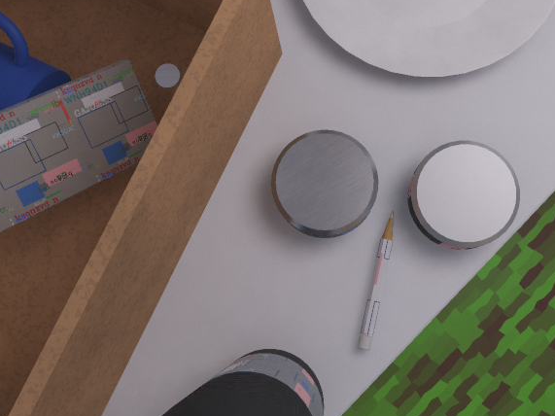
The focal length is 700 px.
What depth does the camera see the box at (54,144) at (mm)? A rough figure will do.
524 mm

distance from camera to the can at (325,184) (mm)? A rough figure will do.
546 mm

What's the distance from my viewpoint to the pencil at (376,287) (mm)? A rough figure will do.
558 mm

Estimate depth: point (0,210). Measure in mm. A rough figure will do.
509 mm

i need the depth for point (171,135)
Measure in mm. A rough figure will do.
421 mm

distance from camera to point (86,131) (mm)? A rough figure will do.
535 mm

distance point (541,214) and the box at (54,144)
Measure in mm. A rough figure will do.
927 mm

